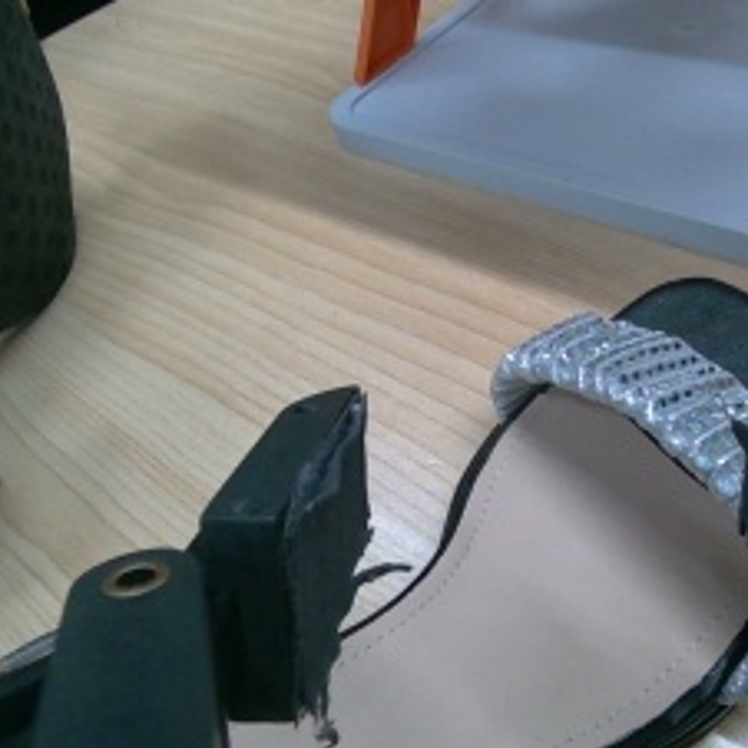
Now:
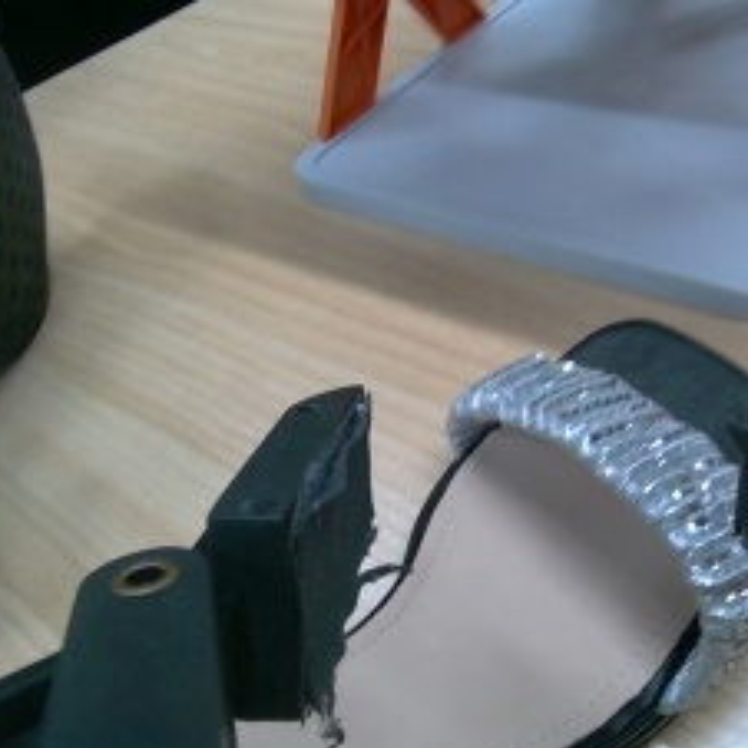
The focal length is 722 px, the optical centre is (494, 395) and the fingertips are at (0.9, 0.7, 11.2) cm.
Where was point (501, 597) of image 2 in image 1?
[551, 572]
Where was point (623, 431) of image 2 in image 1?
[691, 398]
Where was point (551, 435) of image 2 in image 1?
[611, 399]
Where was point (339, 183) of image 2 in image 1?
[376, 130]
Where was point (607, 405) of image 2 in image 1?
[671, 369]
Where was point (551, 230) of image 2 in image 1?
[602, 181]
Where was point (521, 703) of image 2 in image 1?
[571, 689]
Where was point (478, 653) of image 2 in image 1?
[525, 632]
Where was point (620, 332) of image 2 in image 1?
[679, 291]
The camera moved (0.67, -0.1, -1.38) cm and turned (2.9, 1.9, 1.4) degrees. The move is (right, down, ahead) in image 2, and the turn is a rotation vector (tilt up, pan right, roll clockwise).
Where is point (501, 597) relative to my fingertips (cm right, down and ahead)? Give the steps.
Same point in image 1: (551, 572)
Lens distortion: small
Corrected for the turn = (551, 572) rotated by (-2.9, -1.9, -1.4) degrees = (532, 610)
Shift in x = 532 − 501 = 31 px
Pixels from centre = 532 − 494 = 38 px
Depth = (focal length × move right − pixels from centre × move ahead) / shift = (722 × 0.67 − 38 × (-1.38)) / 31 = (483.74 − (-52.44)) / 31 = 536.18 / 31 = 17.3 cm
Right of the camera = (x − centre x) × depth / focal length = (501 − 494) × 17.3 / 722 = 0.2 cm
Down from the camera = (y − centre y) × depth / focal length = (597 − 395) × 17.3 / 722 = 4.8 cm
From the fingertips = (right, down, depth) − fingertips = (0.2, 4.8, 17.3) − (0.9, 0.7, 11.2) = (-0.7, 4.1, 6.1) cm
Between the fingers? no
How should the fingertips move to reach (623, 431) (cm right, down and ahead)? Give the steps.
Same point in image 1: (691, 398)
Lens distortion: small
Corrected for the turn = (691, 398) rotated by (-2.9, -1.9, -1.4) degrees = (666, 430)
Shift in x = 666 − 623 = 43 px
Pixels from centre = 666 − 494 = 172 px
Depth = (focal length × move right − pixels from centre × move ahead) / shift = (722 × 0.67 − 172 × (-1.38)) / 43 = (483.74 − (-237.36)) / 43 = 721.1 / 43 = 16.8 cm
Right of the camera = (x − centre x) × depth / focal length = (623 − 494) × 16.8 / 722 = 3.0 cm
Down from the camera = (y − centre y) × depth / focal length = (431 − 395) × 16.8 / 722 = 0.8 cm
From the fingertips = (right, down, depth) − fingertips = (3.0, 0.8, 16.8) − (0.9, 0.7, 11.2) = (2.1, 0.1, 5.6) cm
Between the fingers? no
